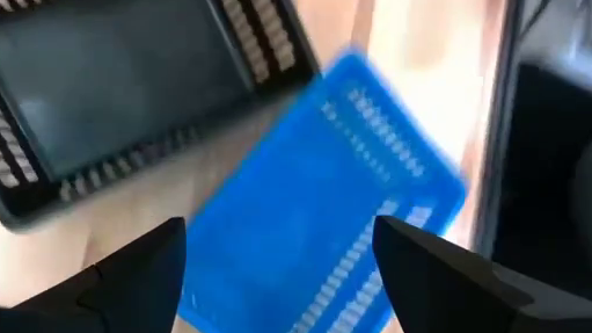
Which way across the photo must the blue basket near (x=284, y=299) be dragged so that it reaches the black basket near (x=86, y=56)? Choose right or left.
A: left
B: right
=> A
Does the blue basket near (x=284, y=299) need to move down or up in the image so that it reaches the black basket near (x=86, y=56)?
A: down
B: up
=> B
